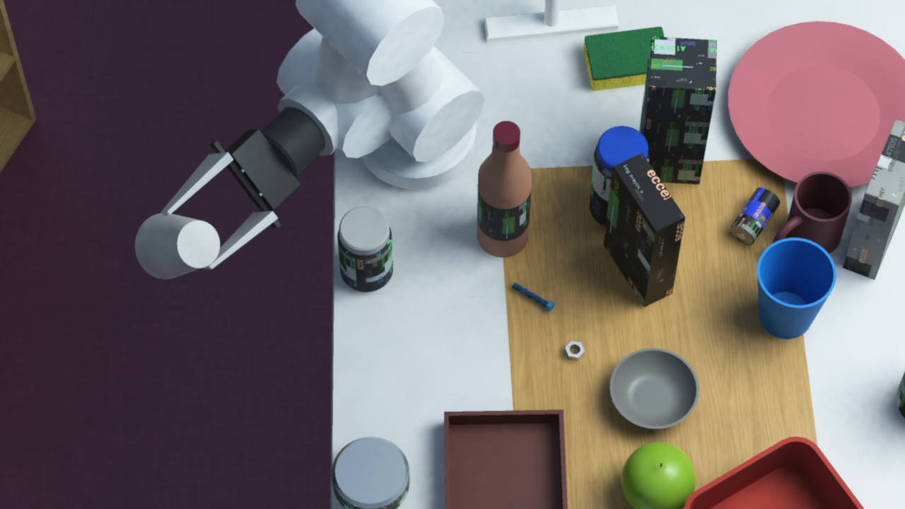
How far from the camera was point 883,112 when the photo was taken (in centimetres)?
299.4

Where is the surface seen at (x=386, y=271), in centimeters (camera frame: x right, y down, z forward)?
(-7.5, 2.0, 285.9)

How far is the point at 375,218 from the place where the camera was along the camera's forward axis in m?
2.813

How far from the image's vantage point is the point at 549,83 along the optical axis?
3.020 metres

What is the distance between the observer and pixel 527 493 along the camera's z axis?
2.765 metres

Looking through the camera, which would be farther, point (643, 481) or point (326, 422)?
point (326, 422)

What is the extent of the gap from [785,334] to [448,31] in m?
0.565

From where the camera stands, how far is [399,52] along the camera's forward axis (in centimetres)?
265.1

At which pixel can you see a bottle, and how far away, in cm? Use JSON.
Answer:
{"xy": [504, 194], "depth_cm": 278.2}

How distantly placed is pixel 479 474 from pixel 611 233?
0.320m

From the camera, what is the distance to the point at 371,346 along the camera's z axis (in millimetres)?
2854

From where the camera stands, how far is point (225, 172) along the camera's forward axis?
3910mm

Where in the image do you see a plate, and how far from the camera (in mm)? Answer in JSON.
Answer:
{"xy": [818, 100], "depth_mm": 3004}

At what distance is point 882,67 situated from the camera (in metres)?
3.014

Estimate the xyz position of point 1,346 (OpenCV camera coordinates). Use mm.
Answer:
(-676, 138, 3768)

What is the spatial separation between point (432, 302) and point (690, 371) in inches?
12.07

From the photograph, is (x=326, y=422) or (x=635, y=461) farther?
(x=326, y=422)

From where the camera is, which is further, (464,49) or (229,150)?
(464,49)

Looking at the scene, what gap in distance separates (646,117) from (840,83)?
1.028 ft
